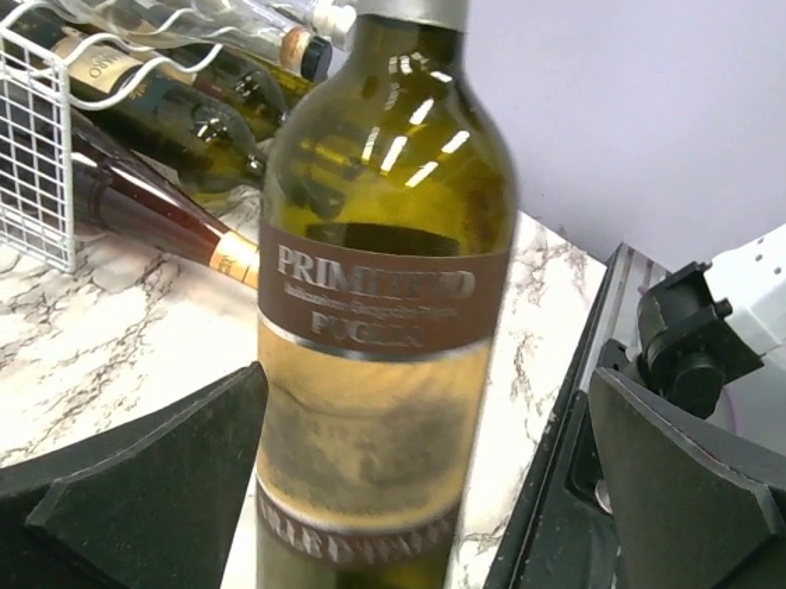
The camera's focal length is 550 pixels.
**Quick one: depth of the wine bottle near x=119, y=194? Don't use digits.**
thirty-five centimetres

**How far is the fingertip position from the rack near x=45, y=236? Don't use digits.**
thirty-two centimetres

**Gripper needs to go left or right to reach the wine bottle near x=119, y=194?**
left

